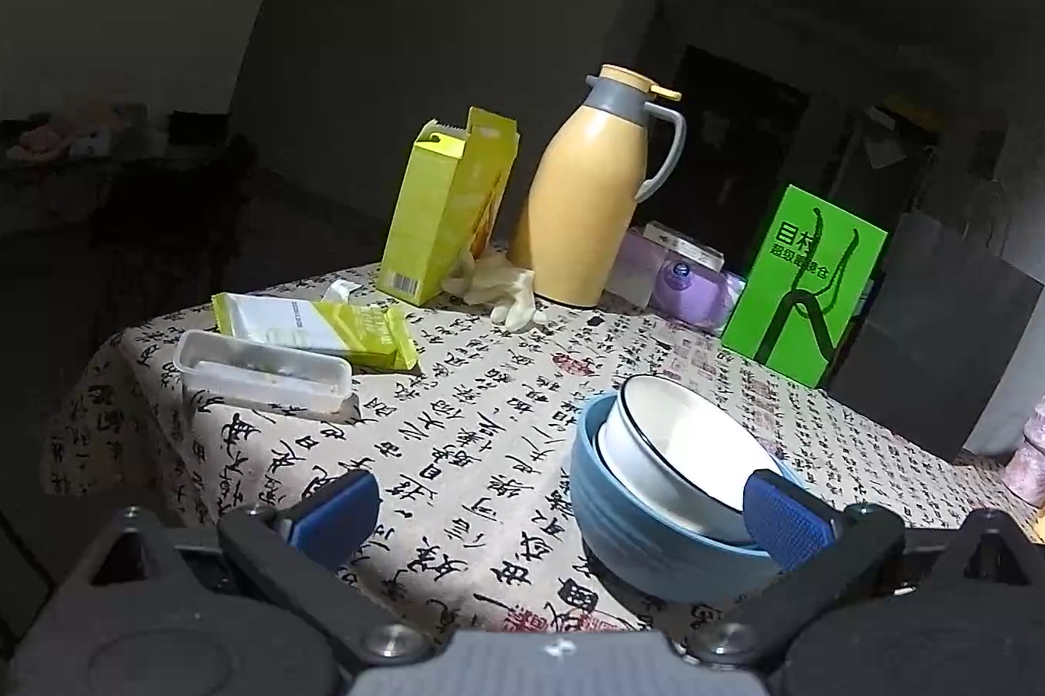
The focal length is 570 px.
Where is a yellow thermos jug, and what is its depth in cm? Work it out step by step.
Position in the image: (589, 192)
Endpoints: (542, 156), (634, 209)
Apparent size = √((634 - 542)² + (209 - 156)²) = 106 px
Physical size ≈ 14.0 cm
Distance = focal length × physical size / apparent size = 570 × 14.0 / 106 = 75.3 cm
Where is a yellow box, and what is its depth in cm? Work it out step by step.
Position in the image: (443, 208)
Endpoints: (413, 304), (478, 107)
Apparent size = √((478 - 413)² + (304 - 107)²) = 207 px
Physical size ≈ 20.6 cm
Distance = focal length × physical size / apparent size = 570 × 20.6 / 207 = 56.7 cm
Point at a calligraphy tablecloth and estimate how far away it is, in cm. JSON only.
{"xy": [451, 437], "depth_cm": 38.2}
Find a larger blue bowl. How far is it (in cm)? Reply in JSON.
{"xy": [642, 536], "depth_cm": 26.1}
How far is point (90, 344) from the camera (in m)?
1.268
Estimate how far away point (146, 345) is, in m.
0.319
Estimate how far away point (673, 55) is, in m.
4.275
